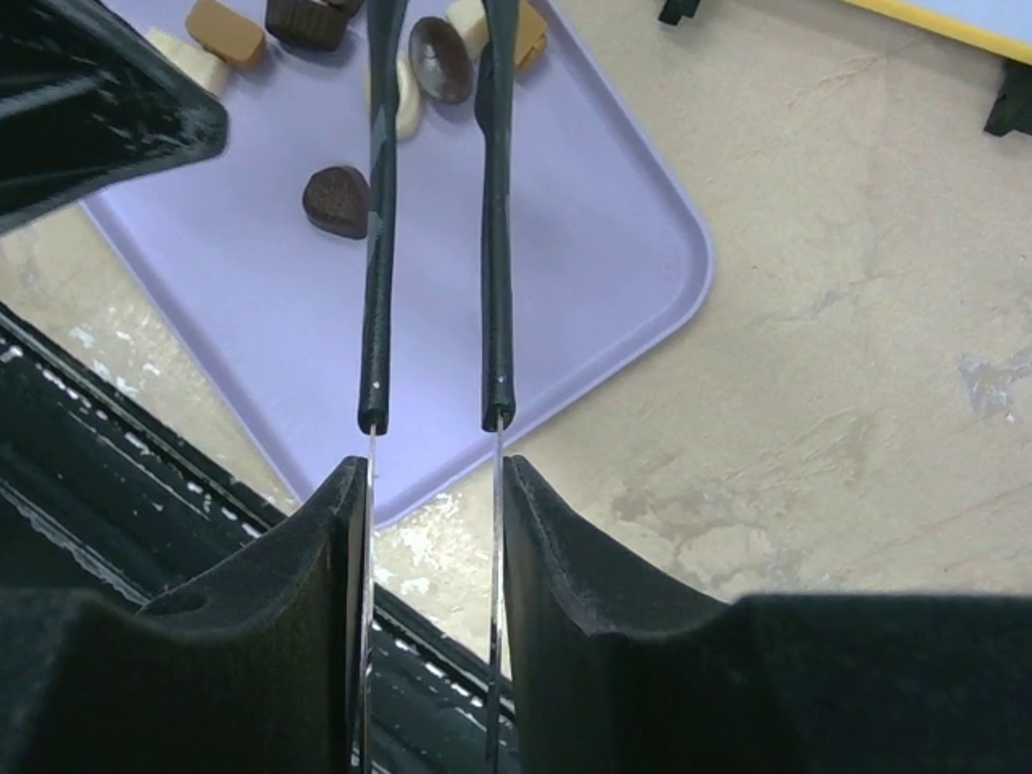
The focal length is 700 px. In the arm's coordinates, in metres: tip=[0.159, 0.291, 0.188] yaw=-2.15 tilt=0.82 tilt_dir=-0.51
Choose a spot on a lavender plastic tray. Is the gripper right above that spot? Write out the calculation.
Lavender plastic tray: at (252, 281)
Spot straight below the gripper: (470, 401)
Gap right in the picture: about -0.101 m
Gap up in the picture: about 0.056 m
Picture right, in the arm's axes = (cos(yaw), sin(yaw)) = (cos(-2.15), sin(-2.15)) = (-0.547, -0.837)
Picture up, in the arm's axes = (-sin(yaw), cos(yaw)) = (0.837, -0.547)
Move = gap right * picture right + gap up * picture up = -0.101 * (-0.547, -0.837) + 0.056 * (0.837, -0.547) = (0.102, 0.054) m
Target = tip + move = (0.159, 0.291) + (0.102, 0.054) = (0.261, 0.345) m
Distance to move = sqrt(0.102^2 + 0.054^2) = 0.115 m
Lined up (within 0.02 m)? 0.115 >= 0.02, so no
